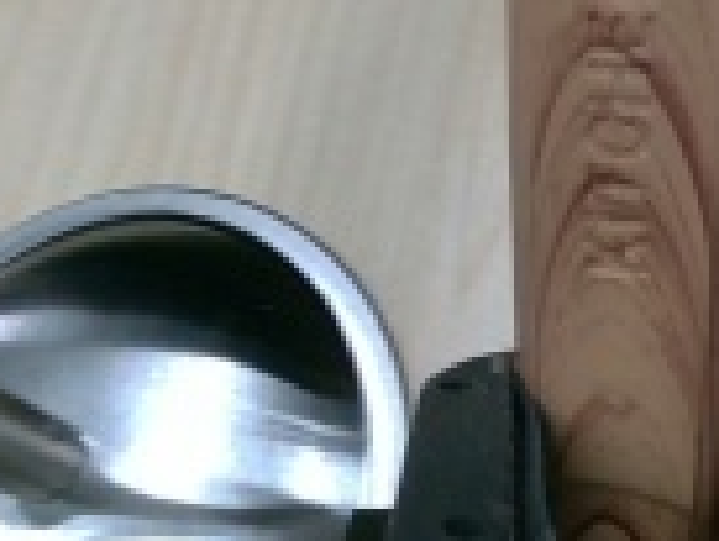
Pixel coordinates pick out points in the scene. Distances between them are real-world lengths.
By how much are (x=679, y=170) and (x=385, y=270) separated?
18.2 cm

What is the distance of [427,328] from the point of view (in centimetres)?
25.4

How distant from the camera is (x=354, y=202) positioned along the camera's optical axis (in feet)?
0.904

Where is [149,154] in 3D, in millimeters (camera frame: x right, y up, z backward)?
(-51, 28, -302)

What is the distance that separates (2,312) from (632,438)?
0.223 m

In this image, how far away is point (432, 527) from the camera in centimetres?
7.7

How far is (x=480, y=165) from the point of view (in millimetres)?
268

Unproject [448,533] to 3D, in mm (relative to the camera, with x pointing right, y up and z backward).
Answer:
(6, -18, -78)

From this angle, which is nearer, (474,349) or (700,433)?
(700,433)

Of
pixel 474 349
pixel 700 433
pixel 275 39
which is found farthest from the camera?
pixel 275 39

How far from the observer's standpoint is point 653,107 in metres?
0.083

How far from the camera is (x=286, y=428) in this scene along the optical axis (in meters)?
0.251

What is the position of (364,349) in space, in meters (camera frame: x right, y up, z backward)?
(0.002, -0.017, -0.253)

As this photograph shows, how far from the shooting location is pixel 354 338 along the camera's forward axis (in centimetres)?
25.5

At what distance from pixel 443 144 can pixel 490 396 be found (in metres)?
0.178

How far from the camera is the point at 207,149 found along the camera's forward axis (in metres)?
0.297

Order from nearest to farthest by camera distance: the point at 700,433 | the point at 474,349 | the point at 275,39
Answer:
the point at 700,433, the point at 474,349, the point at 275,39

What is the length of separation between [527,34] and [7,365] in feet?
0.711

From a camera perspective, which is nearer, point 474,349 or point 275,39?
point 474,349

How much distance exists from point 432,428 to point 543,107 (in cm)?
2.7

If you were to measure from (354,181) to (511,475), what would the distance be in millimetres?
196

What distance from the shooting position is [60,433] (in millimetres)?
245
